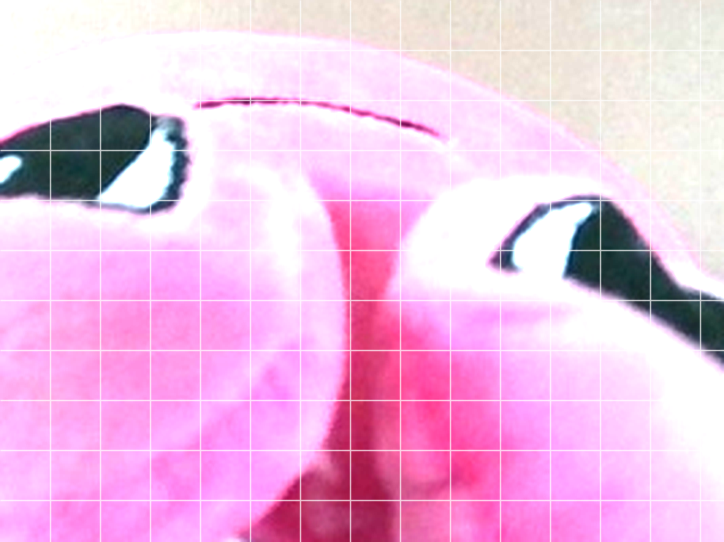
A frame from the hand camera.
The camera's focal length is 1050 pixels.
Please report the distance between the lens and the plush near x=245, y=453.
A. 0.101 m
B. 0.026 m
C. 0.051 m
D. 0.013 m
A
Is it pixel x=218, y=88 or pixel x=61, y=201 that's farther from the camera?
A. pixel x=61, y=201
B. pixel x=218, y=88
B
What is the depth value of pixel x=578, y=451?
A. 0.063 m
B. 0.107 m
B
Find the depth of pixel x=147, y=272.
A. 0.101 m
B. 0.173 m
A
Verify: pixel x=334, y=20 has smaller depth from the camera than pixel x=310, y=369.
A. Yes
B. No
B
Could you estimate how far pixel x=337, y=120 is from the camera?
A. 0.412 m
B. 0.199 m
B
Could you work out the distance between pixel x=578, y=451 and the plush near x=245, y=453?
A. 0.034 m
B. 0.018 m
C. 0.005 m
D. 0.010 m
A
